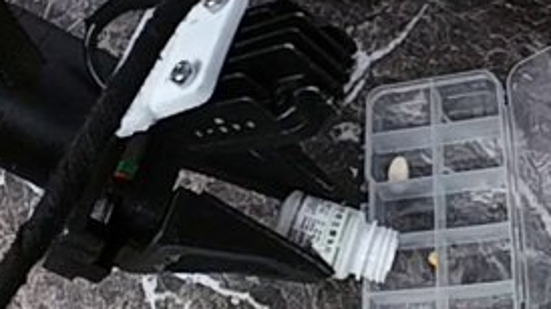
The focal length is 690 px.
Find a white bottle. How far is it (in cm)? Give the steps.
Position in the image: (358, 249)
Edge pixels: (282, 205), (389, 268)
Apparent size = sqrt((389 - 282)^2 + (268 - 205)^2) = 124 px
True size: about 4.9 cm
Distance = focal length * true size / apparent size = 690 * 4.9 / 124 = 27.3 cm
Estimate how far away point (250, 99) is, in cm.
17.1
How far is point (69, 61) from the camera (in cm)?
22.0
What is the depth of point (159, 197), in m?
0.214
